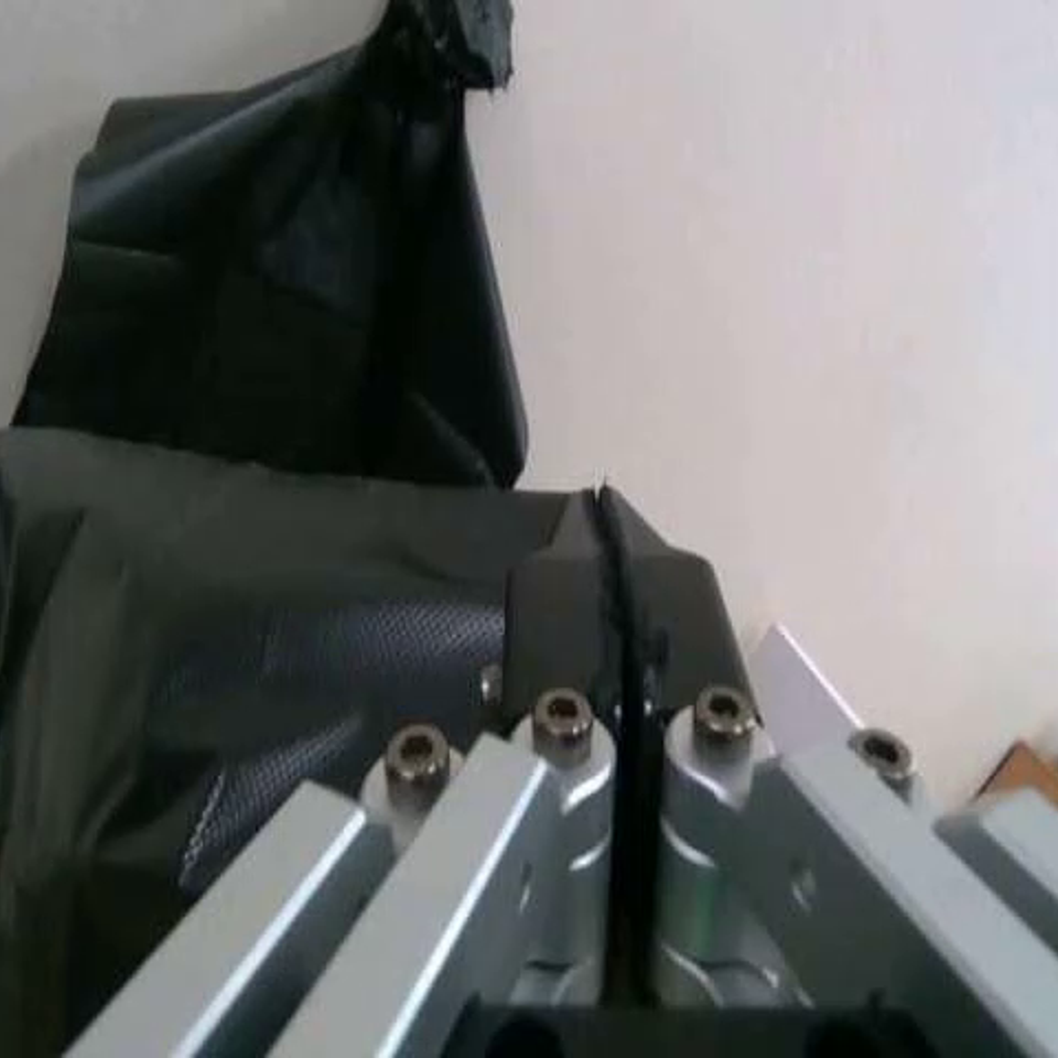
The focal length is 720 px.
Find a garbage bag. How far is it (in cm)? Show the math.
Location: (276, 298)
Edge pixels: (67, 243), (486, 243)
Apparent size = 486 - 67 = 419 px
Real size: about 21.2 cm
Depth = focal length * real size / apparent size = 720 * 21.2 / 419 = 36.4 cm
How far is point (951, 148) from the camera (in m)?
0.65
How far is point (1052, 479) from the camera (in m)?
1.03
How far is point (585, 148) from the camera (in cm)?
48.1
